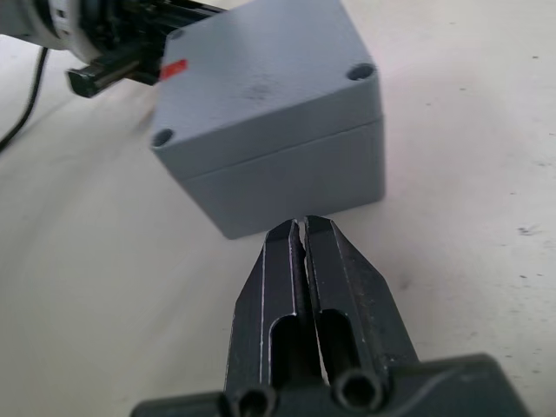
Could you check which is nearer to the camera, point [387, 174] or point [195, 90]? point [195, 90]
Could you check which is nearer to the camera, point [314, 240] or point [296, 198]? point [314, 240]
From where this photo was taken, how far away is point [453, 148] (centimetres)? Roughly is fine. Number only. 13
is the camera less than 8cm away from point [440, 228] nope
Checking: how far is point [296, 198] from point [387, 174] (centimetres)? Roughly is fine. Number only. 4
What's the camera's distance to point [500, 163] (centimetres)? Roughly is fine. Number only. 13
